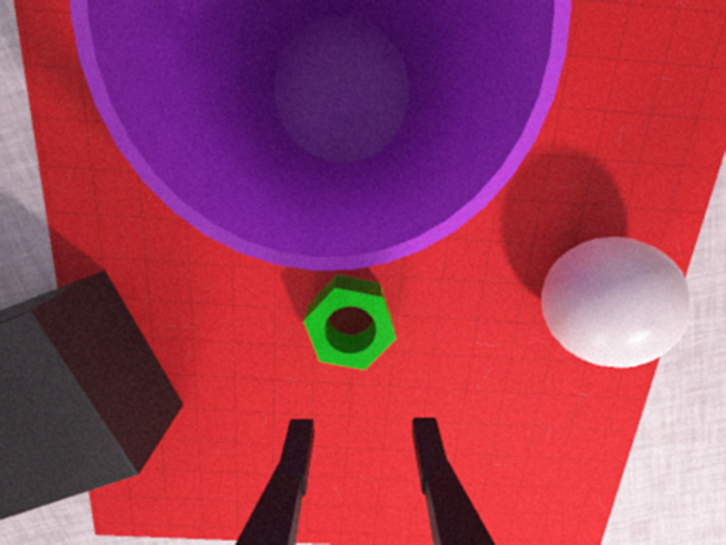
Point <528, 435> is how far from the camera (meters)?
0.244 m

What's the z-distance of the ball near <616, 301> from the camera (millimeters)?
164 mm

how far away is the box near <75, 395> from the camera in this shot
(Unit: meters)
0.172 m

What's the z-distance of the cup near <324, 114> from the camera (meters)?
0.186 m

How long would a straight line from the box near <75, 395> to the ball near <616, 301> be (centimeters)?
21.6 cm

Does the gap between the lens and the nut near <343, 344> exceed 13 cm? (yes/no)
Yes

